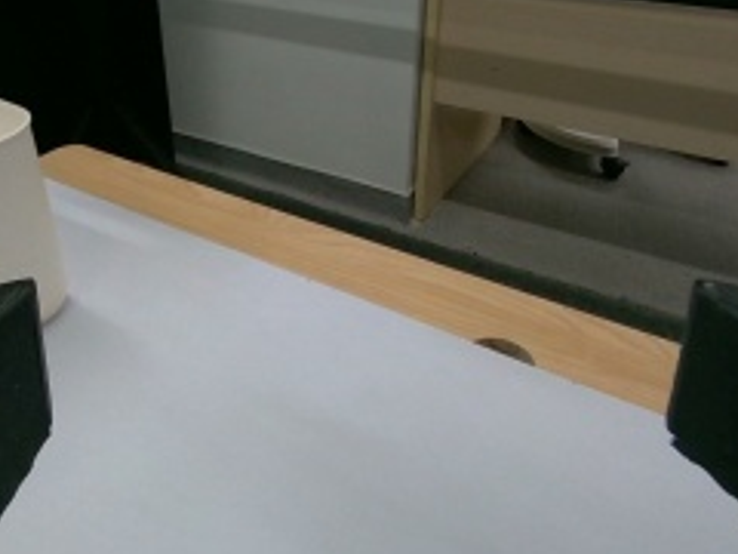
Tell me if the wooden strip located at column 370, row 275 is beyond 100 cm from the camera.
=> no
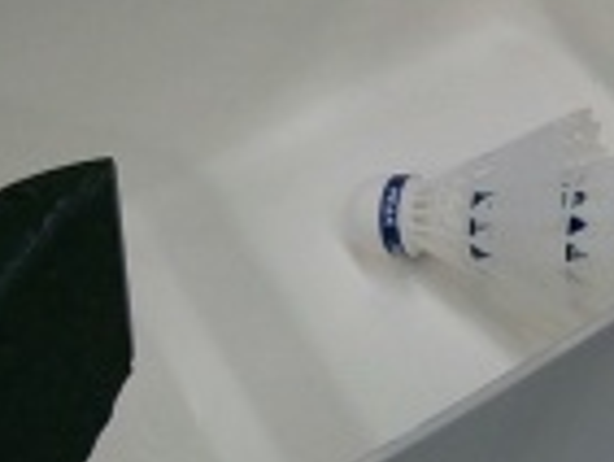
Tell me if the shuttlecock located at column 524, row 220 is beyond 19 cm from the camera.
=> yes
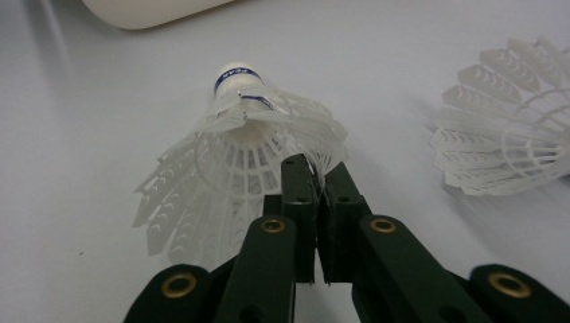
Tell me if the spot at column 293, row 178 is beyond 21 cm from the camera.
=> no
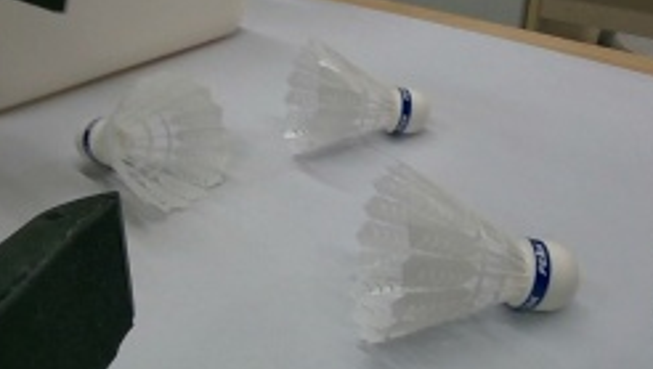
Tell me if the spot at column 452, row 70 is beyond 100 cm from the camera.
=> no
